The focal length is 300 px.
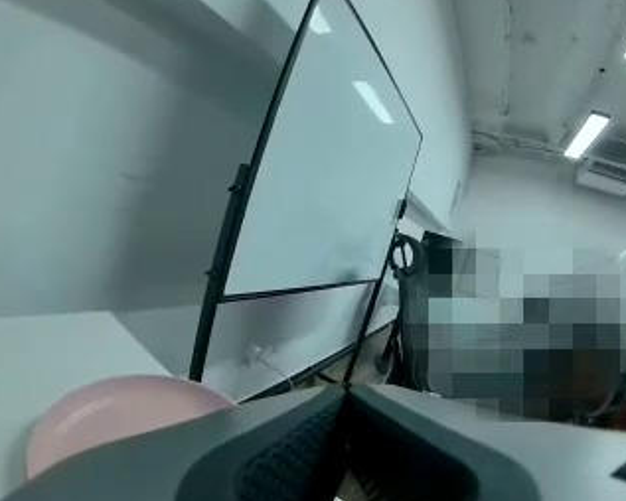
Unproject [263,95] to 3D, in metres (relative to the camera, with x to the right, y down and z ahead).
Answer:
(-0.181, -0.546, 0.976)

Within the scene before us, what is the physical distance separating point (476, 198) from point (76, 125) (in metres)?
4.942

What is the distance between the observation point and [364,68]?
0.892 meters

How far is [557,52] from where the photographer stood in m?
1.855

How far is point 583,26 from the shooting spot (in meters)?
1.443

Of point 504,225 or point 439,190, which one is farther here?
point 504,225

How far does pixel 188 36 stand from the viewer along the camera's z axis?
0.687m

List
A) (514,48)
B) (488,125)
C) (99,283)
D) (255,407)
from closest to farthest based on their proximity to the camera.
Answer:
1. (255,407)
2. (99,283)
3. (514,48)
4. (488,125)

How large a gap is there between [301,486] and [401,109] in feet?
4.703

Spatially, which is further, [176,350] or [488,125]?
[488,125]

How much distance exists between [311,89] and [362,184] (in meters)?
0.487

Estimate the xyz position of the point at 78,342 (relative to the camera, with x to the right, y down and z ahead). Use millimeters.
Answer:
(-421, 165, 454)

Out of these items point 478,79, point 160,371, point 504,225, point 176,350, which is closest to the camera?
point 160,371

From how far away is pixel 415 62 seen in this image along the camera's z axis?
62.75 inches

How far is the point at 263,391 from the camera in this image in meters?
1.543

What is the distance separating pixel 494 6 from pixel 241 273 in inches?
104.50

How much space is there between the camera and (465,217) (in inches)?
173.48

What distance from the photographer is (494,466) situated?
47mm

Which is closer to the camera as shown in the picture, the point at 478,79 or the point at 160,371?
the point at 160,371

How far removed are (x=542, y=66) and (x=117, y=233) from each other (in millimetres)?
3544

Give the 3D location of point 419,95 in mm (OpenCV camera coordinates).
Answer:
(712, -1058, 1795)

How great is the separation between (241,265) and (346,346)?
185.9 centimetres

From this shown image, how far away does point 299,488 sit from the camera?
0.076m
